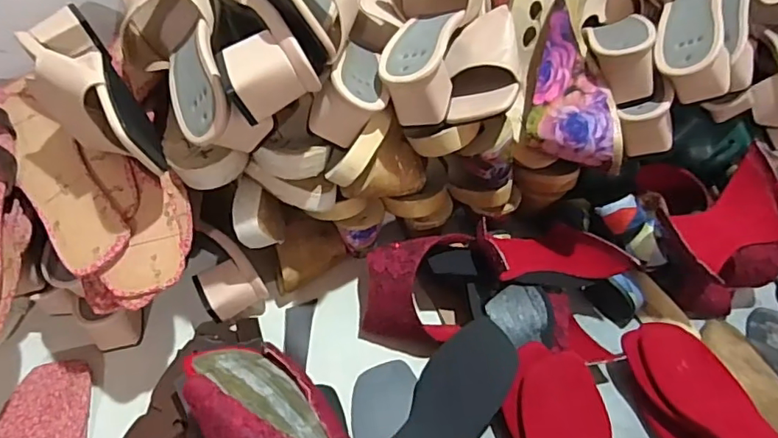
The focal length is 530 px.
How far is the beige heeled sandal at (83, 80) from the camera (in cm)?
46.6
